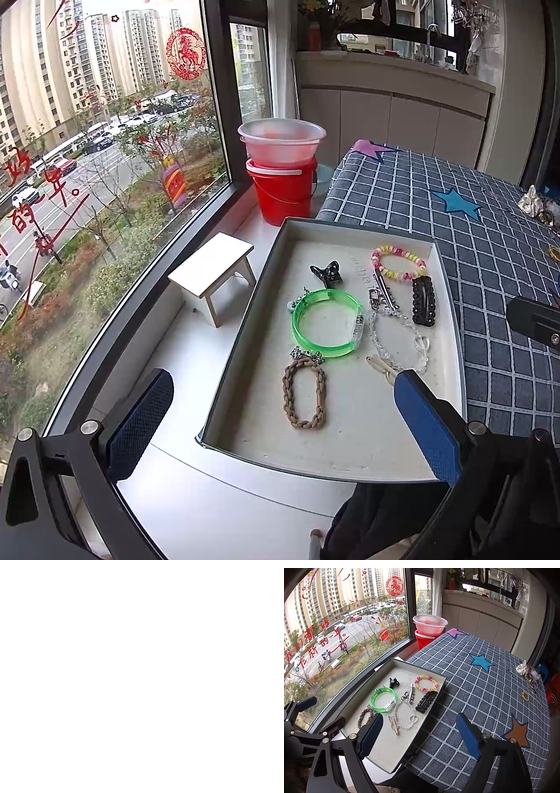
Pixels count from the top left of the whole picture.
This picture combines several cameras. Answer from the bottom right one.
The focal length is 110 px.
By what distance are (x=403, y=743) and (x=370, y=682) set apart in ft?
0.689

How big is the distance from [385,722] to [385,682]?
0.139 metres

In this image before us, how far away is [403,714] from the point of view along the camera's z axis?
26.6 centimetres

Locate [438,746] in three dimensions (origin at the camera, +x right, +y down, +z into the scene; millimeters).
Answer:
(46, 139, 217)

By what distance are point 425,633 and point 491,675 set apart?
2.988ft

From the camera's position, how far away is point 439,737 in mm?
229

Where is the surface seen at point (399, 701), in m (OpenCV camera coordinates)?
(-0.054, 0.043, 0.285)

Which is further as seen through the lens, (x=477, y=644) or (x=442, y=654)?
(x=477, y=644)

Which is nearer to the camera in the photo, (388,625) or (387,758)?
(387,758)

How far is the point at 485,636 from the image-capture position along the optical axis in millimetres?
1154

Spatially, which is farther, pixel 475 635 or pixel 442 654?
pixel 475 635

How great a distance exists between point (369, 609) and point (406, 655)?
75.8 cm

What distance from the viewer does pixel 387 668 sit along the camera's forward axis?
14.55 inches

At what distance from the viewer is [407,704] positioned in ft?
0.932

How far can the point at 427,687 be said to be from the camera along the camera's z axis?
0.320m

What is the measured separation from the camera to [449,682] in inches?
13.23

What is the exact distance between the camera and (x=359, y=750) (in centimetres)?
6.2

